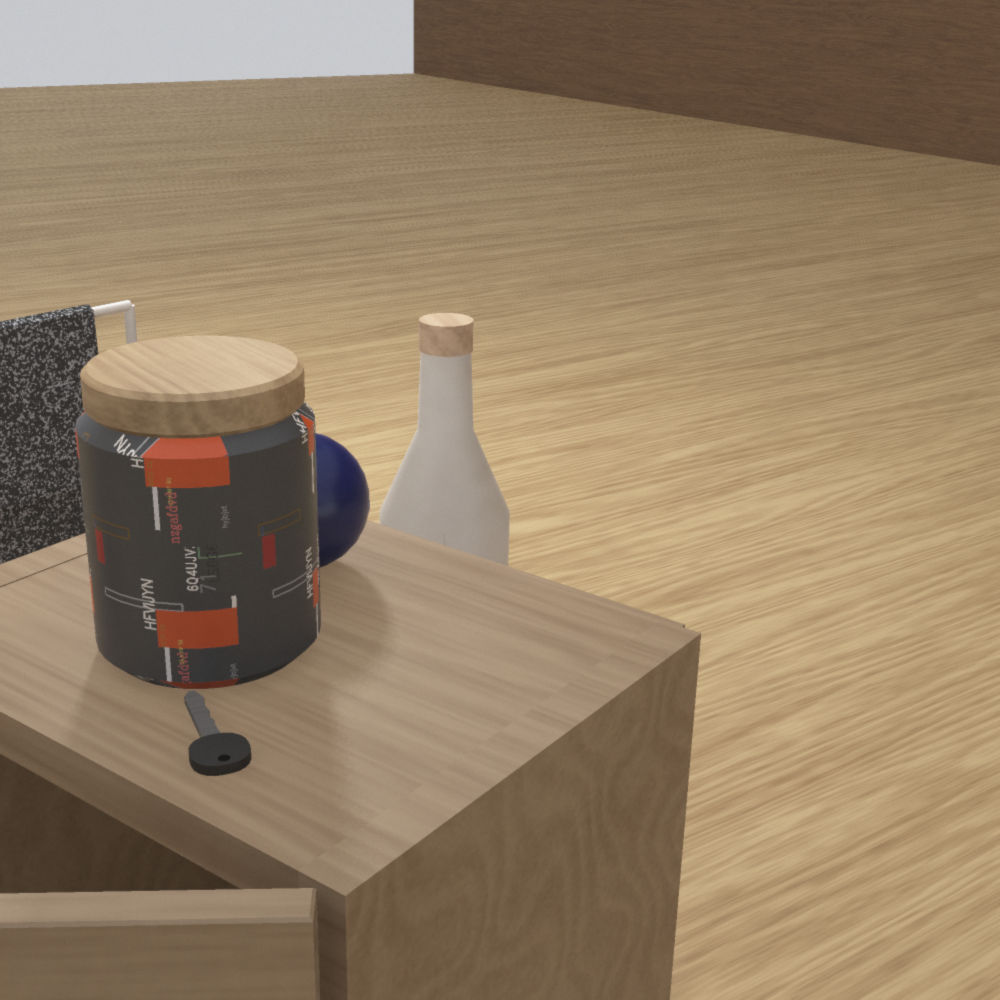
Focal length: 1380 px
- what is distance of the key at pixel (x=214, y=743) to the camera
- 43.5 cm
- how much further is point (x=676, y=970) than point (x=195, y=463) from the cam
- 28.0 cm
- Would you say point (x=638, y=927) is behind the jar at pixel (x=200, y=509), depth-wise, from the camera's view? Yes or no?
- yes
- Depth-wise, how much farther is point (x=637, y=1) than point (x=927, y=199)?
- 149.7 cm
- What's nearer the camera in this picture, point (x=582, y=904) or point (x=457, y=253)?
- point (x=582, y=904)
